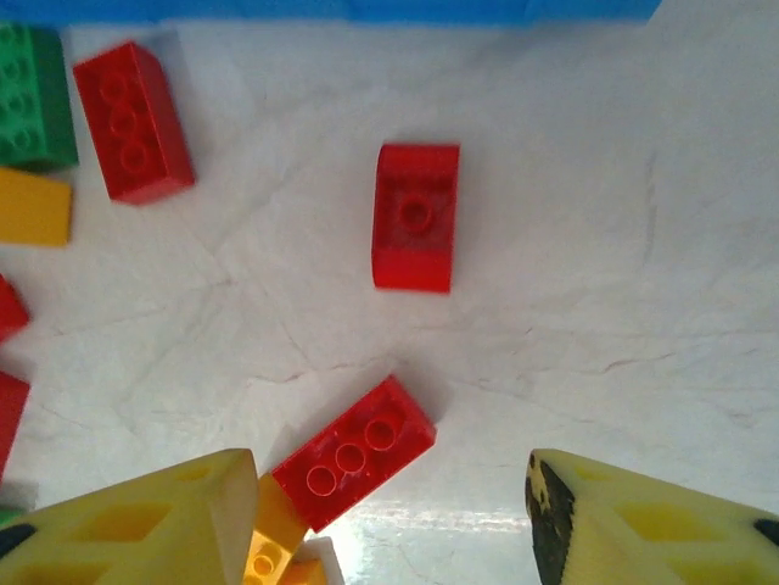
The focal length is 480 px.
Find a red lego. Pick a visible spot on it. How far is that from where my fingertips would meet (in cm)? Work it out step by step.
Where the fingertips would meet: at (391, 474), depth ≈ 9.3 cm
Red lego: at (353, 452), depth ≈ 19.4 cm
Forward = object depth - fingertip depth = 19.4 - 9.3 = 10.1 cm
Right of the fingertips ≈ -1.4 cm
Down from the fingertips ≈ 2.9 cm
Total distance = √(forward² + right² + down²) = √(10.1² + (-1.4)² + 2.9²) = 10.6 cm
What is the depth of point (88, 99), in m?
0.211
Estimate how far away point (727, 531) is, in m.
0.061
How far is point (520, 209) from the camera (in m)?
0.201
